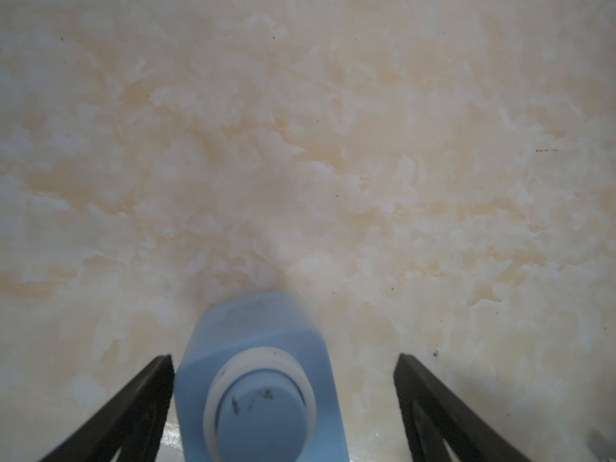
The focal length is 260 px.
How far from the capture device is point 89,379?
0.416 ft

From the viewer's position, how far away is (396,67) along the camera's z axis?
0.175 metres

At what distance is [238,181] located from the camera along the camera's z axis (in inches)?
5.82

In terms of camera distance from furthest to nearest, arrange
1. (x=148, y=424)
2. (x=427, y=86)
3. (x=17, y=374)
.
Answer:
(x=427, y=86) → (x=17, y=374) → (x=148, y=424)

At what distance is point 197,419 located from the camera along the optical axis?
0.266ft

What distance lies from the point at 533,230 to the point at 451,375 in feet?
0.374

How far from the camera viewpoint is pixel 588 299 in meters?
0.214

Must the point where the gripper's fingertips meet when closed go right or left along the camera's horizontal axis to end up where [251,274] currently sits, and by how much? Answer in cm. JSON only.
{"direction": "left", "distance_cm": 2.5}

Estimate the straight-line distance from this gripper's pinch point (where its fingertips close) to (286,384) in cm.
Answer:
1.8

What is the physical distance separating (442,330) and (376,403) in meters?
0.062

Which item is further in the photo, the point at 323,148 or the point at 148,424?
the point at 323,148

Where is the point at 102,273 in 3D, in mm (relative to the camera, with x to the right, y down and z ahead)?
(-109, 21, 129)

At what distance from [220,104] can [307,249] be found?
9.5 centimetres

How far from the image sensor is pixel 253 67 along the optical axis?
15.1cm

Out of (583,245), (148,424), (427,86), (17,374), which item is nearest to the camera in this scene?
(148,424)

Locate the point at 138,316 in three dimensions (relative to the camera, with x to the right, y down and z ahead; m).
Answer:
(-0.092, 0.043, 0.133)

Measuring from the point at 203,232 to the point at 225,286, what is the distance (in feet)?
0.103

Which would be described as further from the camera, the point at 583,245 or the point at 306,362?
the point at 583,245

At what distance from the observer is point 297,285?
6.15 inches

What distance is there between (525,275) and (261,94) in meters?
0.217

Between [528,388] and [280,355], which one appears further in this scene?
[528,388]

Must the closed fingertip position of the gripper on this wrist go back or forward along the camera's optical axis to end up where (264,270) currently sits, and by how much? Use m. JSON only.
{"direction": "forward", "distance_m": 0.055}

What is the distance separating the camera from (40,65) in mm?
121

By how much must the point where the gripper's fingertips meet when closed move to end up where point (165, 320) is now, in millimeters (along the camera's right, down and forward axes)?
(-70, -3, 41)

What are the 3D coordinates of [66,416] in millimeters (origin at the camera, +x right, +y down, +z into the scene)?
(-124, 89, 124)

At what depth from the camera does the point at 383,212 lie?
17.1 centimetres

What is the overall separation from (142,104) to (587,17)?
0.333 metres
